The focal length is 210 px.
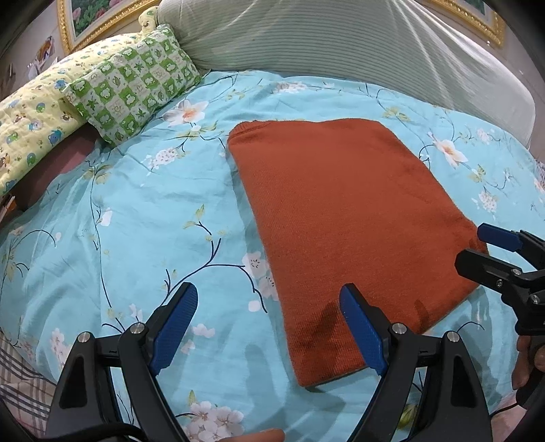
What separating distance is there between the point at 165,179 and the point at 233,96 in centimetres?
27.5

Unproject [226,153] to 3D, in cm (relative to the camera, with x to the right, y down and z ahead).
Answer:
(-6.6, -11.5, 31.0)

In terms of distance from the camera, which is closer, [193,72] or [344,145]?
[344,145]

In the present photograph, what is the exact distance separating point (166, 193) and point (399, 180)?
30.7 centimetres

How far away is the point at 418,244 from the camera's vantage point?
173 millimetres

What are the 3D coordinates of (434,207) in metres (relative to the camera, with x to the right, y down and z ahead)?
(0.195, -0.023, 0.192)

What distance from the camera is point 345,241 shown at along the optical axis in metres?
0.179

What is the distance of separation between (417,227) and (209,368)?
245mm

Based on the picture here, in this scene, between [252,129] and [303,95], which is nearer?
[252,129]

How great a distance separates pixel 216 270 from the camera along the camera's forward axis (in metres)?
0.205

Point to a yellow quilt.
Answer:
(31, 122)

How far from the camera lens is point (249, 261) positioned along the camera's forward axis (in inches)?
8.27

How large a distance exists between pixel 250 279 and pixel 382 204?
0.156 m

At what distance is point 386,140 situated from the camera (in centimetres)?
25.1

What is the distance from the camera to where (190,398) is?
0.423 ft

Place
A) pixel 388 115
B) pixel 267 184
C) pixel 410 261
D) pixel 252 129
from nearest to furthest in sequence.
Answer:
pixel 410 261 < pixel 267 184 < pixel 252 129 < pixel 388 115

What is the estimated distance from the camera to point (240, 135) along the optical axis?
0.296 m

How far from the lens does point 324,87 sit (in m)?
0.427
